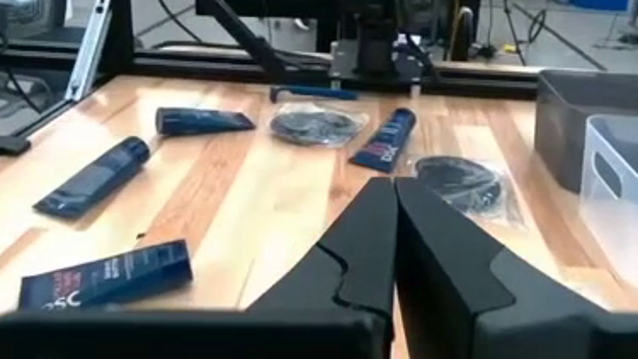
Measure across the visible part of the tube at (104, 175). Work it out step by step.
Real span ≈ 10.2 cm
Edge pixels: (50, 215), (146, 145)
Apparent span = √((146 − 50)² + (215 − 145)²) = 119 px
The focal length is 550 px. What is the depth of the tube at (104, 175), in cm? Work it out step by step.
Depth = focal length × real span ÷ apparent span = 550 × 10.2 ÷ 119 = 47.1 cm
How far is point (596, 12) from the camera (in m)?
4.733
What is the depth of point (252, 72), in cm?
78.1
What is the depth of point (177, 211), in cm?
45.1
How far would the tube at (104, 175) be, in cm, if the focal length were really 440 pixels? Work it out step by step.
Depth = focal length × real span ÷ apparent span = 440 × 10.2 ÷ 119 = 37.7 cm
